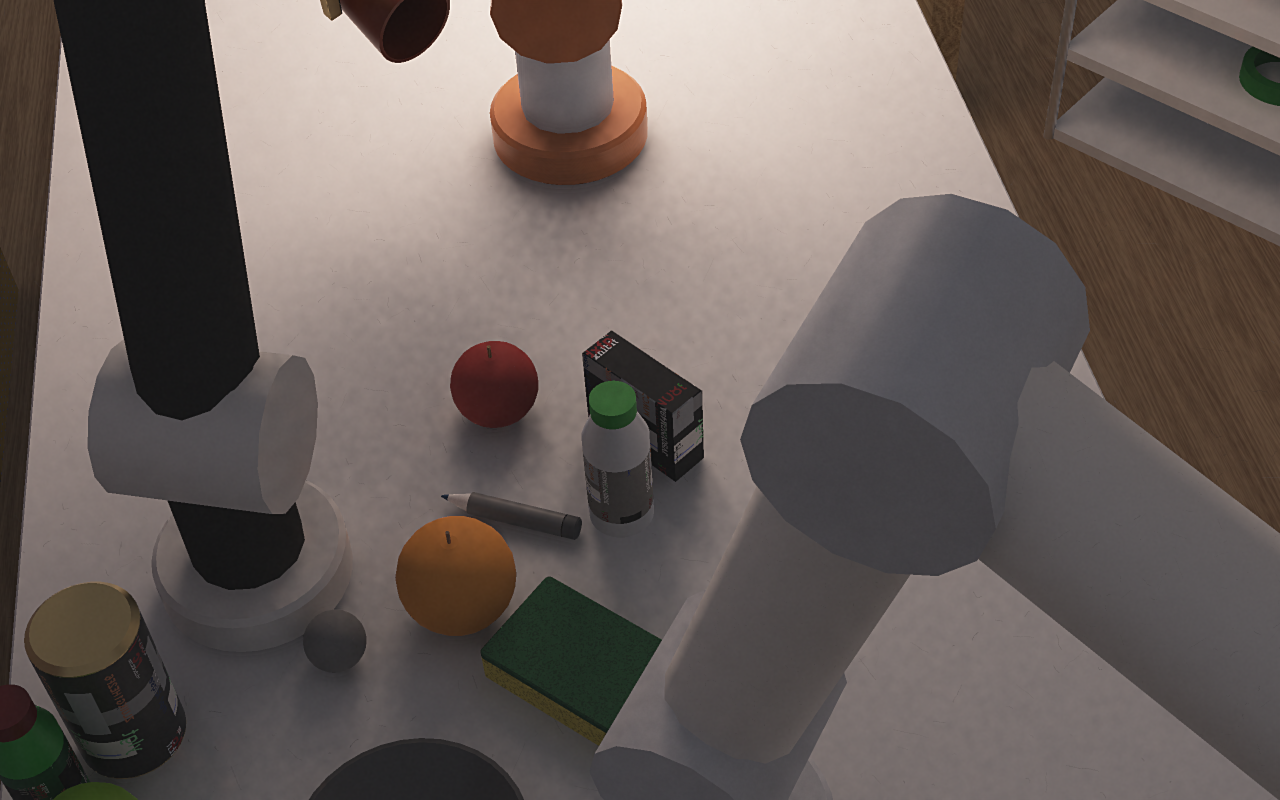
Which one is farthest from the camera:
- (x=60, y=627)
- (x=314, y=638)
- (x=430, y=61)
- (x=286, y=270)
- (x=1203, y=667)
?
(x=430, y=61)

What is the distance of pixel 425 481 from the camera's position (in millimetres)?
1227

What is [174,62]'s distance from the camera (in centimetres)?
89.5

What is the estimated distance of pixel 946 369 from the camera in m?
0.617

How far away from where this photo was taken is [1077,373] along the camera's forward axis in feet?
4.158

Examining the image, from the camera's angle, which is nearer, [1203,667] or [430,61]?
[1203,667]

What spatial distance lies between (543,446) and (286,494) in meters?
0.233

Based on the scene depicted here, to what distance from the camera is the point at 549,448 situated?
124.2 centimetres

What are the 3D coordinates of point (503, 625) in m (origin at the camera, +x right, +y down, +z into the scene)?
(-0.086, 0.142, 1.108)

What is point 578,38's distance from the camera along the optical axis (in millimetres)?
1329

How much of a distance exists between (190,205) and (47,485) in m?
0.384

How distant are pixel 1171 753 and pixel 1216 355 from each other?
112.0cm

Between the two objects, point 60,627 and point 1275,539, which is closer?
point 1275,539

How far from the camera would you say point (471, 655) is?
1.129m

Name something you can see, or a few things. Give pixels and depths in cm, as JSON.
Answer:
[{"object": "box", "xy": [655, 401], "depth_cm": 117.1}, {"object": "sponge", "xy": [569, 658], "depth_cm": 109.0}]

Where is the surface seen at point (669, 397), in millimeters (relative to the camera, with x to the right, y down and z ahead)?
(20, -2, 1172)

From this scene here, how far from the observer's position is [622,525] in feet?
3.861

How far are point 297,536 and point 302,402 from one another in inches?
4.32
